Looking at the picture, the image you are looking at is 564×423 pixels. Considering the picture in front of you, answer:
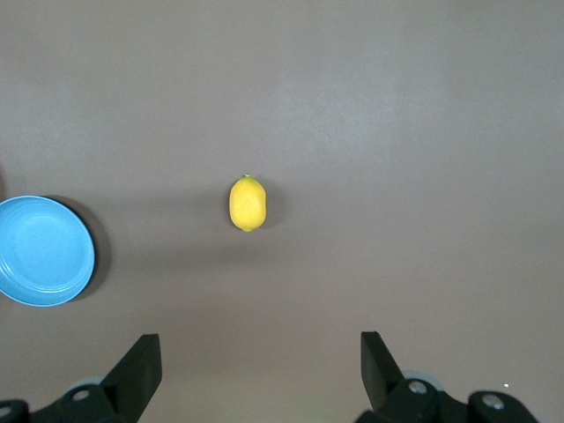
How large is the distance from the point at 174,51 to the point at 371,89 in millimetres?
325

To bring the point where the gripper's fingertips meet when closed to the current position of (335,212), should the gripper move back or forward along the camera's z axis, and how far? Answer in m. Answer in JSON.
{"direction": "forward", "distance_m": 0.432}

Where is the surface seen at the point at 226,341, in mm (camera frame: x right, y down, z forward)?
(-108, 243, 643)

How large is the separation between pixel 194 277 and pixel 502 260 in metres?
0.558

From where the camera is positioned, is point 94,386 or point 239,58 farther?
point 239,58

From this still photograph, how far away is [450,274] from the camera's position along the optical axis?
615 mm

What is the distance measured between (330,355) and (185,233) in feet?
1.162

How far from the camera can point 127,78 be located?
55.5cm

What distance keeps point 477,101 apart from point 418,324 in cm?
40.6

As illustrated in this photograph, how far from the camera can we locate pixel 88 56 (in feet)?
1.802

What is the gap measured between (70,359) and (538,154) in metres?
0.931

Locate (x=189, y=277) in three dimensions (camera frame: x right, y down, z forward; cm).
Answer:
(-17.3, 11.7, 61.9)

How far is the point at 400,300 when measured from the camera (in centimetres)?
62.5

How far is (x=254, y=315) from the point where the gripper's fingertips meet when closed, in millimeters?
489

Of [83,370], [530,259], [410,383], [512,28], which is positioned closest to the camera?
[410,383]

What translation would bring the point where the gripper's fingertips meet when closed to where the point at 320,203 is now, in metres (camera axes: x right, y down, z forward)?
(0.074, -0.077, 0.429)

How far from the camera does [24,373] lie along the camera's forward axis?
65.8 cm

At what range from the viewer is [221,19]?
0.538 meters

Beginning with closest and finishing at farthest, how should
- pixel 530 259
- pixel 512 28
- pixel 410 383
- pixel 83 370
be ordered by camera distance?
pixel 410 383 → pixel 512 28 → pixel 530 259 → pixel 83 370

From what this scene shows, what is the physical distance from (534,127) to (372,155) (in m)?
0.275

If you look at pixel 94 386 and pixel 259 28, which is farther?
pixel 259 28

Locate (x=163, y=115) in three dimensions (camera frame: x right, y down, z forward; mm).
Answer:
(-201, -162, 566)

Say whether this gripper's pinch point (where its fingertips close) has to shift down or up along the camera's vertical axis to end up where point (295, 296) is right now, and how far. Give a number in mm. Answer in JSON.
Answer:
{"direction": "down", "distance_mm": 94}

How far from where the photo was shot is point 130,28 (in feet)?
1.777

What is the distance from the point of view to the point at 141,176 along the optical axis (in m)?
0.585

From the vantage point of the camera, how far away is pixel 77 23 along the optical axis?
540mm
